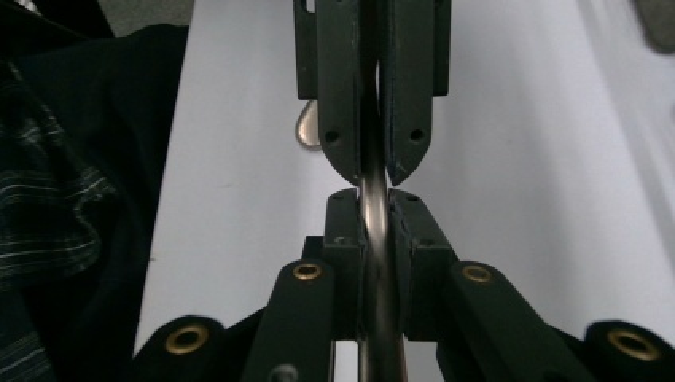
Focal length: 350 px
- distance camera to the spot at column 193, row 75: 0.19 m.
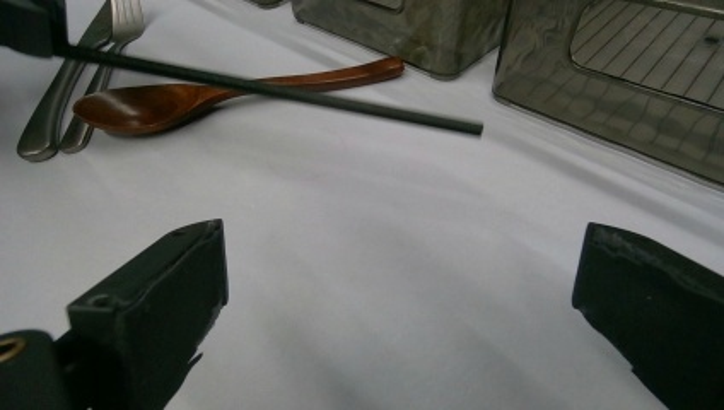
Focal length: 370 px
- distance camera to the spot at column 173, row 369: 0.06 m.
